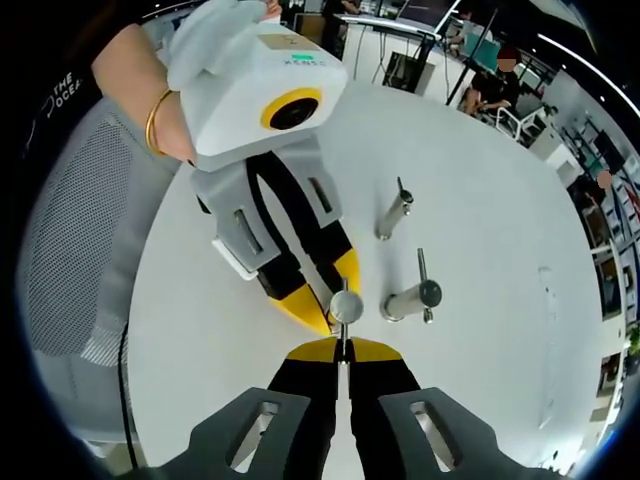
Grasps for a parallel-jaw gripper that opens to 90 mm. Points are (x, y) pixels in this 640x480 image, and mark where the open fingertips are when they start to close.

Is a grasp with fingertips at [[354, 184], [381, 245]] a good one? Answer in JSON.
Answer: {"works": false, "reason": "slips"}

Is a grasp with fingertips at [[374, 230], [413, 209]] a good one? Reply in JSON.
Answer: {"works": true}

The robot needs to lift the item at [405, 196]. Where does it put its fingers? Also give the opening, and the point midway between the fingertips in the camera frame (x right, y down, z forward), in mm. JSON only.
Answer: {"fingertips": [[370, 214], [413, 215]], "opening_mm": 44, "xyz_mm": [54, -27, 186]}

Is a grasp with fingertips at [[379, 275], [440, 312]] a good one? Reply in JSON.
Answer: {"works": true}

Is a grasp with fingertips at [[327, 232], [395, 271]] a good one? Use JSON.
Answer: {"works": false, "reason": "finger_hits_object"}

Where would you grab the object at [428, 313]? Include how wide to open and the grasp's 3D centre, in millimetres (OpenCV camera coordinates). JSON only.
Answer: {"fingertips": [[374, 284], [443, 303]], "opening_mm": 63, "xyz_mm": [61, 39, 154]}

